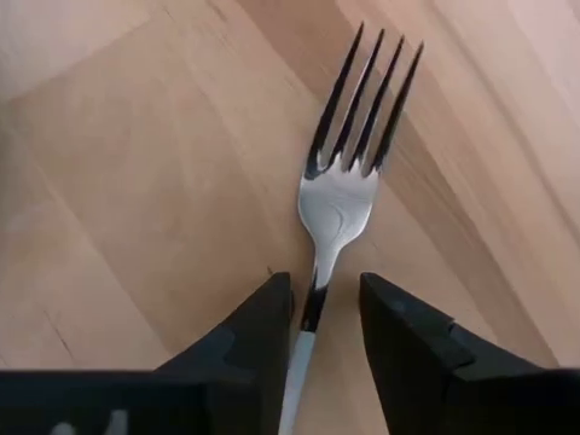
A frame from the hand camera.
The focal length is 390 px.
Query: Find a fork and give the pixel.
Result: <349, 181>
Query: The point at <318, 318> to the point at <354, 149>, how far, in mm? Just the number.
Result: 51
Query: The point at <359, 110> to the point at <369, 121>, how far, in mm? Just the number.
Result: 6
